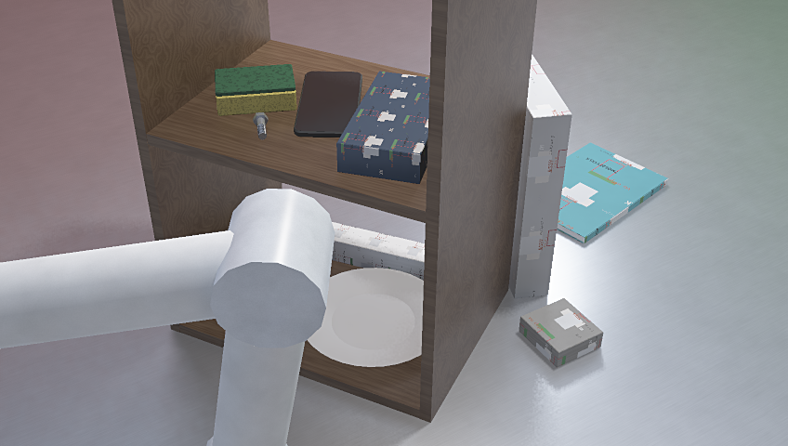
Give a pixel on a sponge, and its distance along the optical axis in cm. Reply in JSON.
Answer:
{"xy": [255, 89], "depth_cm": 114.7}

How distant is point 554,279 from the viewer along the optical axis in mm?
1413

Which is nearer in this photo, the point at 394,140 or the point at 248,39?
the point at 394,140

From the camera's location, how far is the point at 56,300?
0.710 metres

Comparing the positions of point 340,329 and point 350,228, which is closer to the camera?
point 340,329

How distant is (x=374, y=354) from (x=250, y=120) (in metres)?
0.342

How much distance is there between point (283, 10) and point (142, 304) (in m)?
1.558

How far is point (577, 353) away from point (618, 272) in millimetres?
202

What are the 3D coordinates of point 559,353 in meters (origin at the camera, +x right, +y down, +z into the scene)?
(0.216, 0.170, 1.251)

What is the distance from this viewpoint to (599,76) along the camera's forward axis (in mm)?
1925

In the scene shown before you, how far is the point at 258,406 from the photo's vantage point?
78.9cm

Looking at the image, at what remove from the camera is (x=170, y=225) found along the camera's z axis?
1225mm

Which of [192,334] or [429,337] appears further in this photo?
[192,334]

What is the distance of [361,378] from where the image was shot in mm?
1227

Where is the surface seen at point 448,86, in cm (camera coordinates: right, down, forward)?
(5.2, -13.1, 92.0)

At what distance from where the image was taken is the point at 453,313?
3.770 feet

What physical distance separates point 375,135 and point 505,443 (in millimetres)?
410

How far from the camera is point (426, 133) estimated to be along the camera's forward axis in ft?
3.470

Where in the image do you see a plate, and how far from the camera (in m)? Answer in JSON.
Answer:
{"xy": [372, 318], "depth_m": 1.313}
